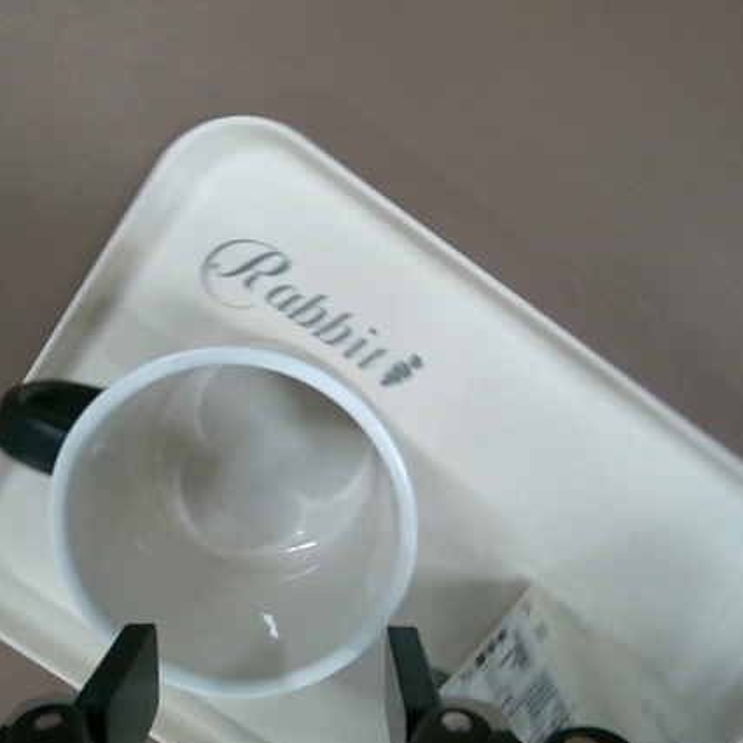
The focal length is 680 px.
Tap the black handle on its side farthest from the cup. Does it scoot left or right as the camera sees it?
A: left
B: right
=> B
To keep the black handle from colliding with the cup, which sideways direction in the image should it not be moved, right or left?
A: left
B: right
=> B
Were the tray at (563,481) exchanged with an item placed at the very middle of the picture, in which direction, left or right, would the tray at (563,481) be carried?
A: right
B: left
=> B
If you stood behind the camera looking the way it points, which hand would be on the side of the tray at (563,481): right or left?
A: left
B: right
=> B
